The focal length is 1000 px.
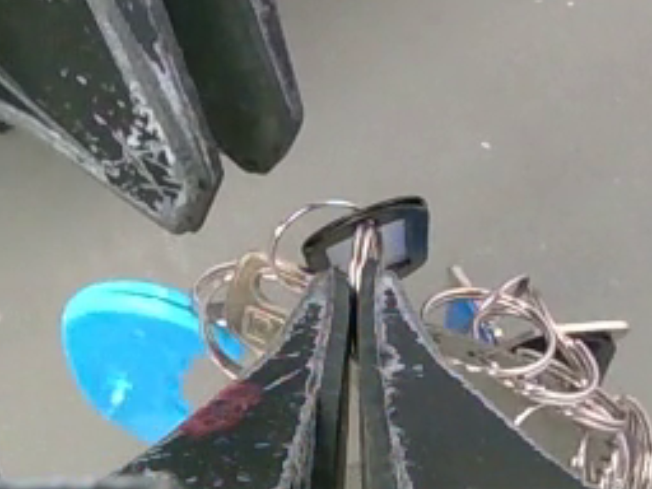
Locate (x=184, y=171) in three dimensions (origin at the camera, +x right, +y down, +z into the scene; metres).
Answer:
(-0.019, -0.010, 0.136)

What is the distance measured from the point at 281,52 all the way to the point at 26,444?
38.0cm

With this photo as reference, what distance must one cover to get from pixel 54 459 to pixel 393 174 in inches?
8.49

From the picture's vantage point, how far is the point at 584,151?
524 mm

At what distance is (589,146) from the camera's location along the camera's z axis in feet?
1.724

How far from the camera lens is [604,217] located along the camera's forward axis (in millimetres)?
509

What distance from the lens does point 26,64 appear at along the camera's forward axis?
141 millimetres

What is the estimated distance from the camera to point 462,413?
95mm

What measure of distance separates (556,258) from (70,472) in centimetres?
25.5

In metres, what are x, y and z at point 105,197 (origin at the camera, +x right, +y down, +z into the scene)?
(-0.115, -0.026, 0.532)

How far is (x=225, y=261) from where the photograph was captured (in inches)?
20.21

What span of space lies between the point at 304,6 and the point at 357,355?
1.556ft

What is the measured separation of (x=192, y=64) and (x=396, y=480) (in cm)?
9.0

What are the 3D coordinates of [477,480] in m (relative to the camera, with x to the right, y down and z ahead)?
(0.012, 0.018, 0.080)

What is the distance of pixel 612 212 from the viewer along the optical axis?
50.9cm

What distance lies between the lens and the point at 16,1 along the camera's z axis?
0.135m

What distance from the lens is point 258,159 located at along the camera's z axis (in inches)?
6.13

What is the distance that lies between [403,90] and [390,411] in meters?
0.463
